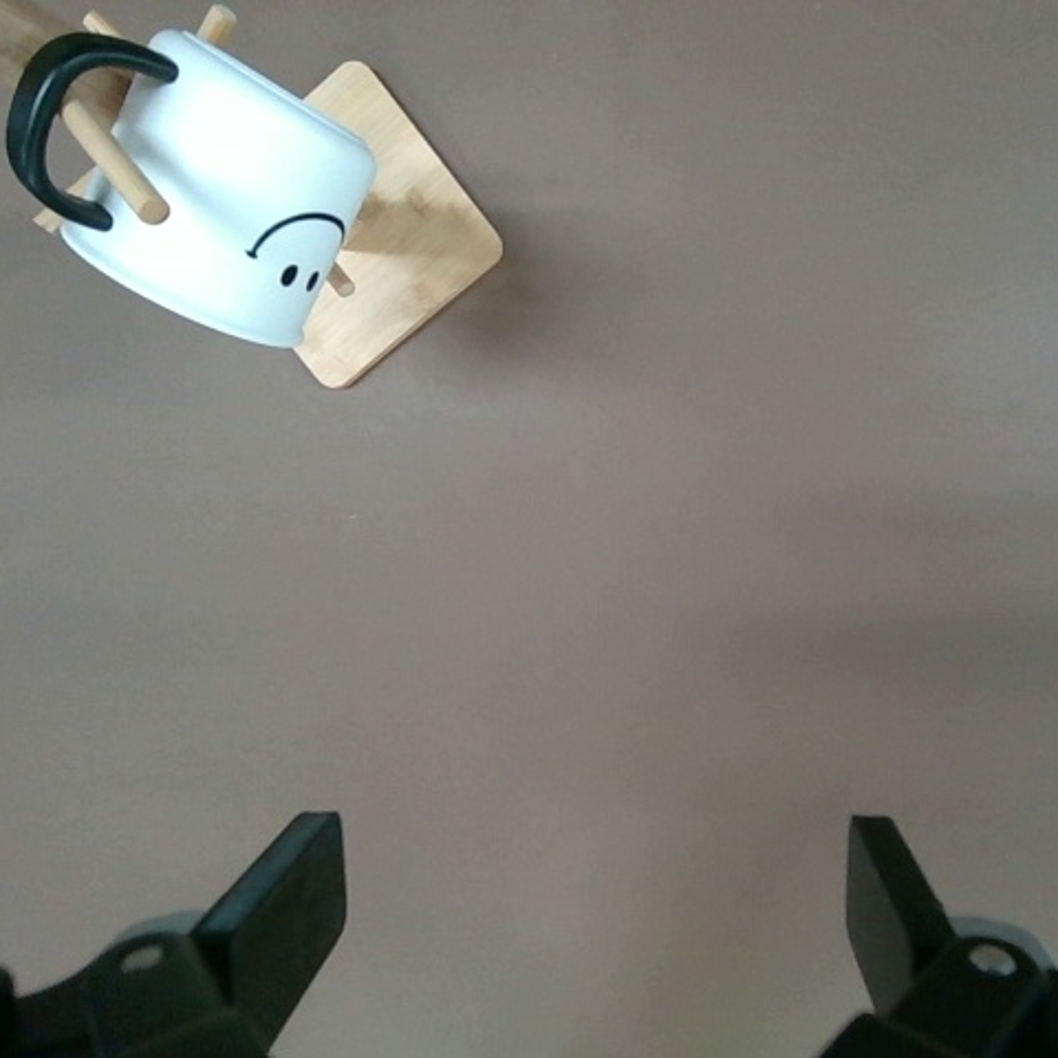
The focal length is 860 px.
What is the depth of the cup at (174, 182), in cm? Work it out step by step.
Physical size ~ 8.9 cm
Edges: (124, 283), (235, 61)
Apparent size = sqrt((235 - 124)**2 + (283 - 61)**2) = 248 px
Depth = focal length * physical size / apparent size = 860 * 8.9 / 248 = 30.9 cm
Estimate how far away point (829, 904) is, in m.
0.65
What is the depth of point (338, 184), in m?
0.33
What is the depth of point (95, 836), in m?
0.66
